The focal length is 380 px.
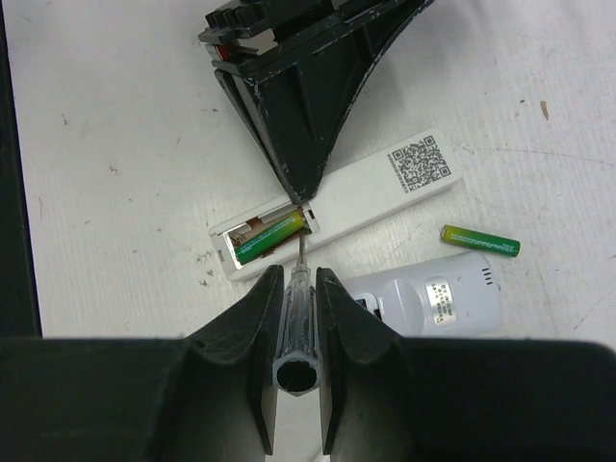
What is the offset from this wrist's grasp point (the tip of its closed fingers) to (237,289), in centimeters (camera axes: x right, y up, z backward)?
(-4.0, -1.8, -8.8)

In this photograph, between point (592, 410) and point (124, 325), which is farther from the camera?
point (124, 325)

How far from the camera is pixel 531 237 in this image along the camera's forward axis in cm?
22.4

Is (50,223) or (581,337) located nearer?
(581,337)

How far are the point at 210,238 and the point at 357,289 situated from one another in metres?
0.099

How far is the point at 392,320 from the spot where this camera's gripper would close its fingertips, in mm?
81

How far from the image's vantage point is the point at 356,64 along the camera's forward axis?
18.4 centimetres

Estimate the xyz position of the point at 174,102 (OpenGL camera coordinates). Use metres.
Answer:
(-0.089, 0.086, -0.256)

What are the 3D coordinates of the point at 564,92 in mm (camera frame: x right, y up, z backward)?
(160, 85, -231)

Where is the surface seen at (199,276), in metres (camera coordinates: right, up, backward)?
(-0.067, -0.030, -0.240)

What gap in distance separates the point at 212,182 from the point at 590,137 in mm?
235

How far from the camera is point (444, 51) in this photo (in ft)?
0.793

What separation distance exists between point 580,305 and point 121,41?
34.3cm

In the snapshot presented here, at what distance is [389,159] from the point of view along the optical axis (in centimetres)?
21.6

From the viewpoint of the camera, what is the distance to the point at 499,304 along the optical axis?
0.205 meters

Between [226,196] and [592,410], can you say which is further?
[226,196]

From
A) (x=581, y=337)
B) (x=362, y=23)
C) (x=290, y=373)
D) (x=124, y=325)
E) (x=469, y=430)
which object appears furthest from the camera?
(x=124, y=325)

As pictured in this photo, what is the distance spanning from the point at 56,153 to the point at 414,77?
0.812ft

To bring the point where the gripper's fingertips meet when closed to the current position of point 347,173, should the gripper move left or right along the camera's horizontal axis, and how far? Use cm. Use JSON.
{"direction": "right", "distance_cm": 2.7}

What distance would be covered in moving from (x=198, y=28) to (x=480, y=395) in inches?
11.42

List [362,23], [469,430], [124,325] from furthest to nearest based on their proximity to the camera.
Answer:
[124,325]
[362,23]
[469,430]

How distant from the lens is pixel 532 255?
22.2 cm

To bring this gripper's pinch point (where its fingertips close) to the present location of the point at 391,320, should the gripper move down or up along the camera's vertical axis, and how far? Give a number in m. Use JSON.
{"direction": "down", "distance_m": 0.031}

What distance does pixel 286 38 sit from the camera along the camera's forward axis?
15.4cm

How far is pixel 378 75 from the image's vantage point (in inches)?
9.61

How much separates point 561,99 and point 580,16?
0.056 metres

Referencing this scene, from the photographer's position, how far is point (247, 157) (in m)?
0.246
